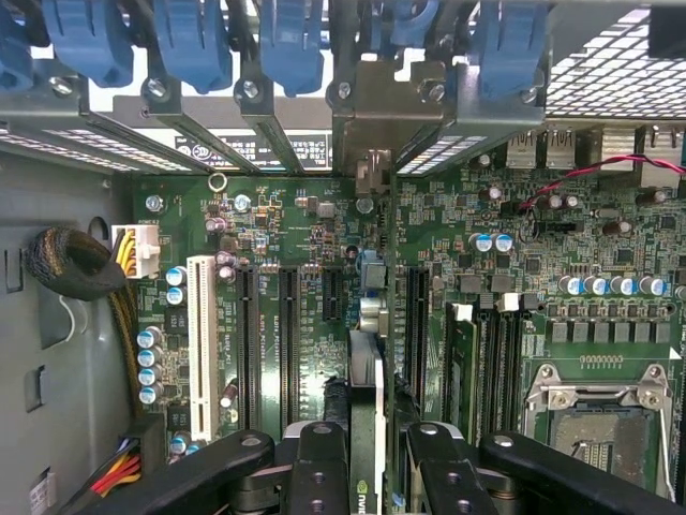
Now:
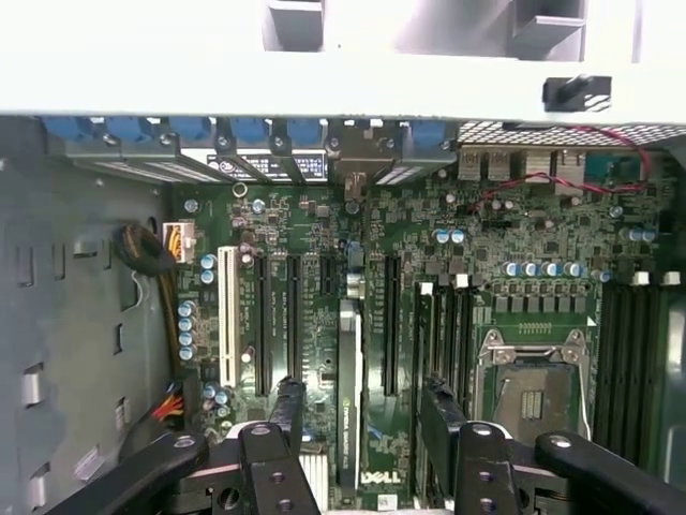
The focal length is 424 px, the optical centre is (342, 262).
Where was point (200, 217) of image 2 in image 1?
[167, 217]
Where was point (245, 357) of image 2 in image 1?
[225, 401]
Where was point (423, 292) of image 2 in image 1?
[460, 317]
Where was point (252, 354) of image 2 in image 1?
[234, 396]
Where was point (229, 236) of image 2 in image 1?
[204, 243]
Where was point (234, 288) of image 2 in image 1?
[209, 310]
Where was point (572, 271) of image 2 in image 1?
[654, 289]
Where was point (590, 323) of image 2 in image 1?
[673, 356]
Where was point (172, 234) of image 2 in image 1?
[123, 240]
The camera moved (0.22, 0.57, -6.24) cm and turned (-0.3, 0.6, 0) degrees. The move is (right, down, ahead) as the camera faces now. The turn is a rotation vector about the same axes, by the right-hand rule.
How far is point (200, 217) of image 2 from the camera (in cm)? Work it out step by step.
Same point in image 1: (167, 217)
Lens distortion: small
With the camera's turn undone = (167, 217) rotated by (0.3, -0.6, 0) degrees = (162, 215)
Disparity in x = 162 - 200 = -38 px
Pixels from centre = 162 - 342 = -180 px
Depth = (focal length · move right - pixels from centre · move ahead) / disparity = (424 · 0.22 - (-180) · (-6.24)) / (-38) = (93.28 - 1123.2) / (-38) = -1029.92 / (-38) = 27.1 cm
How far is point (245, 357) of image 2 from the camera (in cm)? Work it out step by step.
Same point in image 1: (225, 401)
Lens distortion: small
With the camera's turn undone = (225, 401) rotated by (0.3, -0.6, 0) degrees = (220, 399)
Disparity in y = 399 - 357 = 42 px
Pixels from centre = 399 - 262 = 137 px
Depth = (focal length · move down - pixels from centre · move ahead) / disparity = (424 · 0.57 - 137 · (-6.24)) / 42 = (241.68 - (-854.88)) / 42 = 1096.56 / 42 = 26.1 cm
